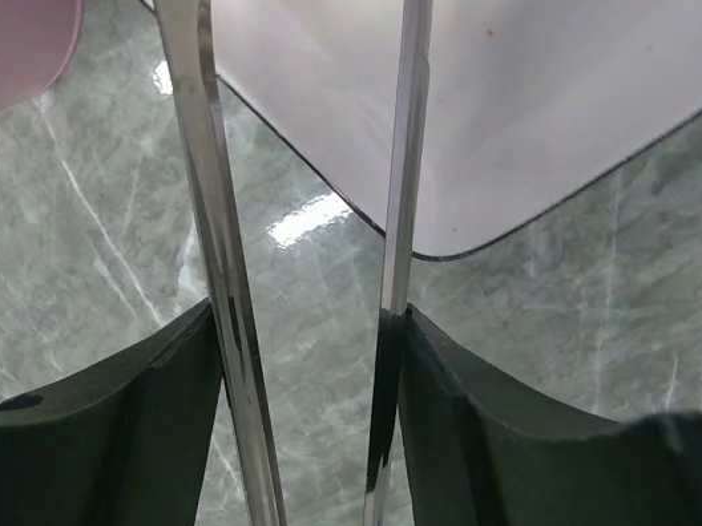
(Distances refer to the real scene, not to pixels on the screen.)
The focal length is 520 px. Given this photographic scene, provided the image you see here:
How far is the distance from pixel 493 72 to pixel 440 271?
0.281ft

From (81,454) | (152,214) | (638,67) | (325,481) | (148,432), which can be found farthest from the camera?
(325,481)

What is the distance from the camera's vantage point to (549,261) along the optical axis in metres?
0.206

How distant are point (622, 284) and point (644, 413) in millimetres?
73

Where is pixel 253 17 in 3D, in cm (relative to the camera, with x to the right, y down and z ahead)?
(-2.8, -7.1, 14.7)

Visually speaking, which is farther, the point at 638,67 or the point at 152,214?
the point at 152,214

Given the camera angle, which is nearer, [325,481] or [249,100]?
[249,100]

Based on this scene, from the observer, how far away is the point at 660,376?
9.00 inches

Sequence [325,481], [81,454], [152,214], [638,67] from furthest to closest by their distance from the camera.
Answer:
1. [325,481]
2. [152,214]
3. [638,67]
4. [81,454]

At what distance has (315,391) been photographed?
0.265m

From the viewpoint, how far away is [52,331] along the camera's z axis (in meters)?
0.270

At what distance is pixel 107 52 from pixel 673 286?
23.2 centimetres

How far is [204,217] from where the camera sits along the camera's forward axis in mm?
144

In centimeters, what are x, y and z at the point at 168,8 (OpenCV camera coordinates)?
(-4.5, -6.2, 12.3)

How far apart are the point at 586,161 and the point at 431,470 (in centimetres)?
10.4

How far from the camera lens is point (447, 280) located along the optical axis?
21.8cm

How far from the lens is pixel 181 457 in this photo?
0.106 m

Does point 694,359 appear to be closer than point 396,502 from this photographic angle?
Yes

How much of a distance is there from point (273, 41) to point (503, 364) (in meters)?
0.168

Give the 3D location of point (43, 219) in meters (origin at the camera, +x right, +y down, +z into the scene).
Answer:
(-0.141, -0.020, 0.231)

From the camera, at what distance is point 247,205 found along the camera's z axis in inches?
8.33

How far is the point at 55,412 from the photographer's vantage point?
68 millimetres

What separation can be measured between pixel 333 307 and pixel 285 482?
0.455 ft
